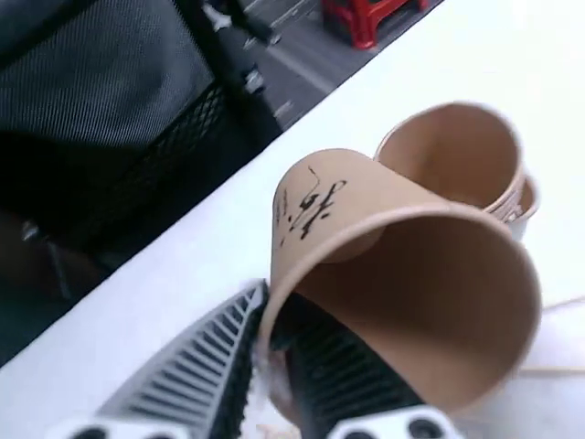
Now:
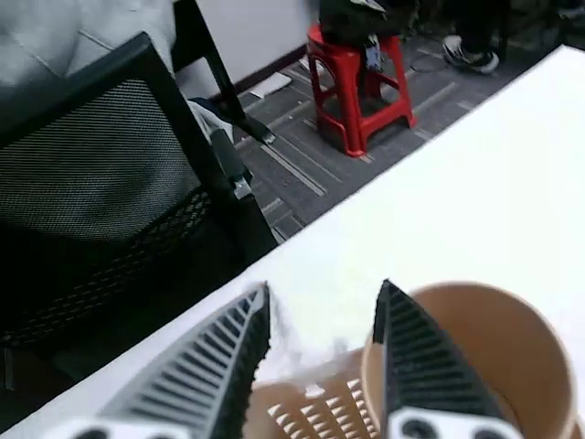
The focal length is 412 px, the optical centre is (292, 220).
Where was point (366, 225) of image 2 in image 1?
[374, 97]
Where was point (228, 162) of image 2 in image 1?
[239, 56]
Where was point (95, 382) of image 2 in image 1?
[149, 252]
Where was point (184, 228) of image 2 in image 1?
[203, 126]
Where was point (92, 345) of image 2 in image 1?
[135, 240]
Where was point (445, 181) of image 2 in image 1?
[450, 46]
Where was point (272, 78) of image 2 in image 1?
out of view
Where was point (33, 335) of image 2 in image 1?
[82, 233]
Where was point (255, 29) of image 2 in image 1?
out of view
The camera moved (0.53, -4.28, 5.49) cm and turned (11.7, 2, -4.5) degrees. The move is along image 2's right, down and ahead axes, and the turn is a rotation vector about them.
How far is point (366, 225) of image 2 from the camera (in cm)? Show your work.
Match in image 1: (374, 97)
Lens distortion: small
With the camera's turn undone = (374, 97) rotated by (-11.7, -2, 4.5) degrees = (362, 191)
Disparity in y = 191 − 225 = -34 px
Pixels from centre = 191 − 220 = -29 px
Depth = (focal length × move down − pixels from centre × move ahead) ÷ disparity = (412 × (-4.28) − (-29) × 5.49) ÷ (-34) = (-1763.36 − (-159.21)) ÷ (-34) = -1604.15 ÷ (-34) = 47.2 cm
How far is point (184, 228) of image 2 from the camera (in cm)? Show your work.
Match in image 1: (203, 126)
Lens distortion: small
With the camera's turn undone = (203, 126) rotated by (-11.7, -2, 4.5) degrees = (195, 204)
Disparity in y = 204 − 228 = -24 px
Pixels from centre = 204 − 220 = -16 px
Depth = (focal length × move down − pixels from centre × move ahead) ÷ disparity = (412 × (-4.28) − (-16) × 5.49) ÷ (-24) = (-1763.36 − (-87.84)) ÷ (-24) = -1675.52 ÷ (-24) = 69.8 cm
